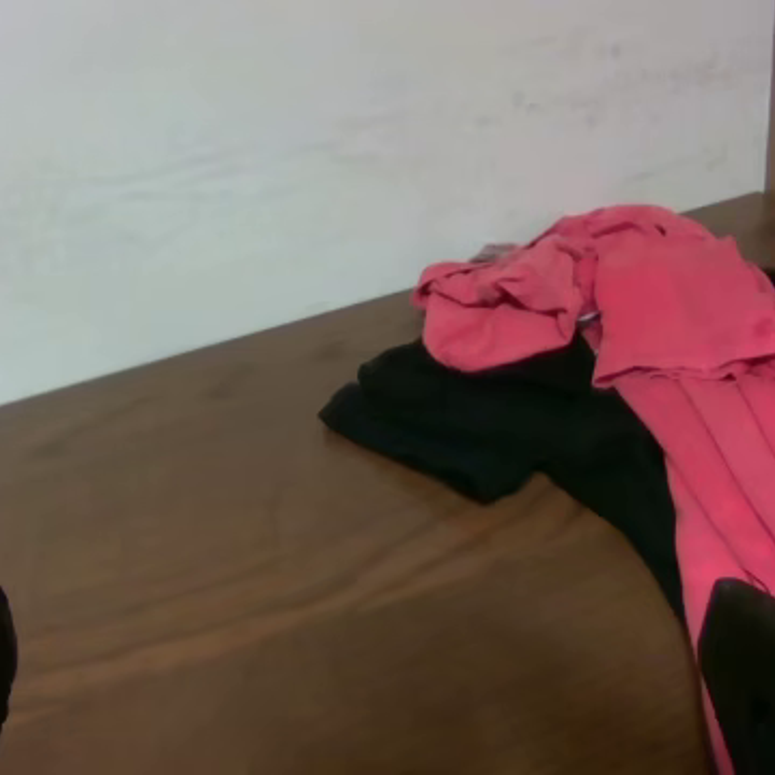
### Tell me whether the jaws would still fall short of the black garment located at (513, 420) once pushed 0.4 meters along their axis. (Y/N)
N

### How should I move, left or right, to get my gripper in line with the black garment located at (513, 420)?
Right.

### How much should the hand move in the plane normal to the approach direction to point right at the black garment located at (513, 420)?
Right by 0.091 meters / down by 0.114 meters.

